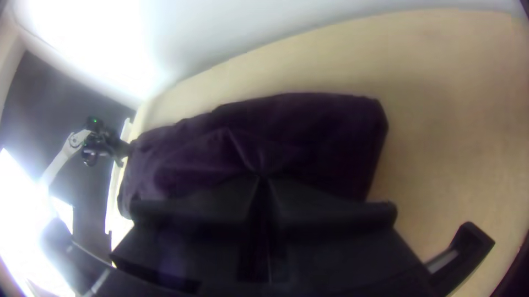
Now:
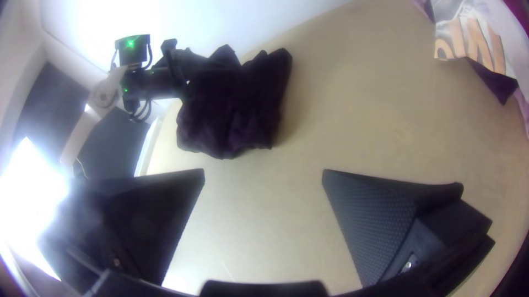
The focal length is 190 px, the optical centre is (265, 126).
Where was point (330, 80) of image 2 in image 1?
hidden
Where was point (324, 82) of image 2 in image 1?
hidden
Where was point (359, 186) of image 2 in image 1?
on the gripper
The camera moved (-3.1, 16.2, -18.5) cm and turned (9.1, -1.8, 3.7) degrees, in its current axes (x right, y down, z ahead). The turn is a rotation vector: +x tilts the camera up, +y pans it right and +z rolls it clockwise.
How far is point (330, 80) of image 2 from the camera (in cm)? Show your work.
In image 1: hidden, so can't triangulate
Depth ~ 27.6 cm
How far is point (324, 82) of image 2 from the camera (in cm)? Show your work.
In image 1: hidden, so can't triangulate
Depth ~ 28.0 cm
